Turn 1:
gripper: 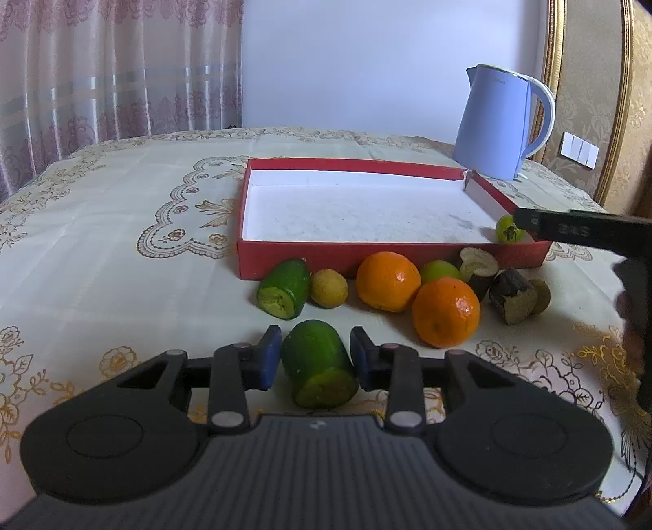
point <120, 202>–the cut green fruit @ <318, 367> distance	33.0 cm
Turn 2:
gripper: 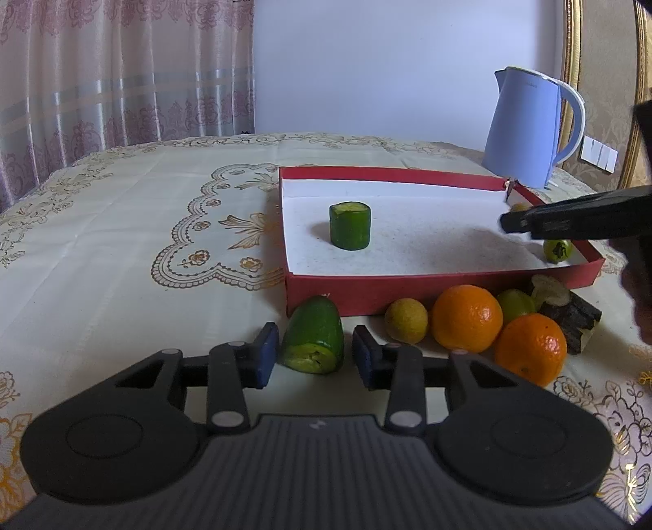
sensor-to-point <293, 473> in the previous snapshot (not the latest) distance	4.5 cm
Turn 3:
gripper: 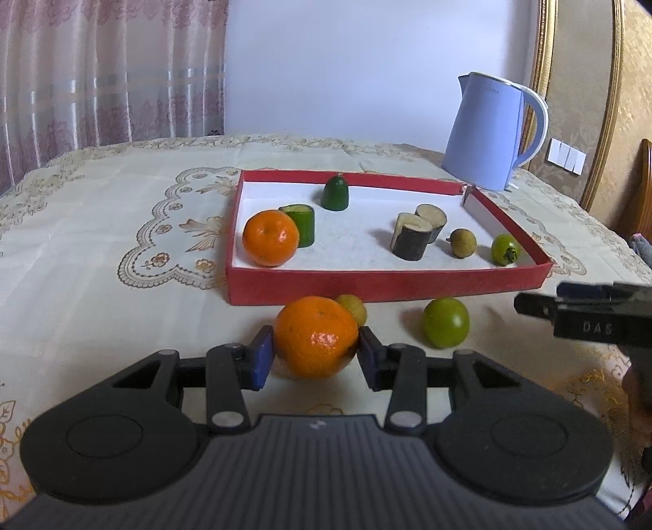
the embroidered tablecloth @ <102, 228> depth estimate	26.6 cm
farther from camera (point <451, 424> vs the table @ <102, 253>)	the table @ <102, 253>
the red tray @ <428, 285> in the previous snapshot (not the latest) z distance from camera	16.9 cm
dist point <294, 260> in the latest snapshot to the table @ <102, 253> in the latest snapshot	18.3 cm
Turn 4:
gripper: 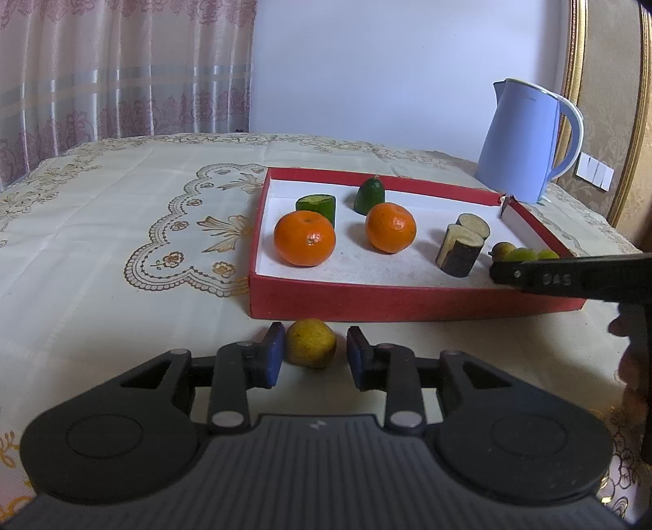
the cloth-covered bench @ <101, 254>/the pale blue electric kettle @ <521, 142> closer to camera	the cloth-covered bench
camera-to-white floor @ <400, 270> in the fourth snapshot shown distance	23.4 cm
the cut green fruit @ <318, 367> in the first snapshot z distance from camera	12.3 cm
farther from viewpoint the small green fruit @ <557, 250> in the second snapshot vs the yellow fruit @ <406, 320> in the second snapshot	the small green fruit
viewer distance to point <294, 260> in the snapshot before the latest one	25.4 cm
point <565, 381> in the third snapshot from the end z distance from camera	13.2 cm
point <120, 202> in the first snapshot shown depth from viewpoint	31.3 cm
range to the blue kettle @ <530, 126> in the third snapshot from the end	42.1 cm
